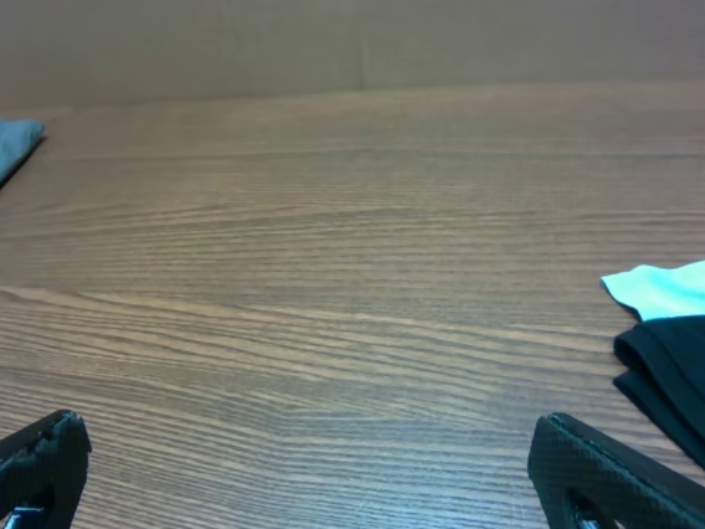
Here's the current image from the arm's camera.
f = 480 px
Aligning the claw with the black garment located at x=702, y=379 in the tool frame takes 19.4 centimeters to the right and 7.9 centimeters down.
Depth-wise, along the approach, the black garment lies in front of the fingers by 11.8 centimeters.
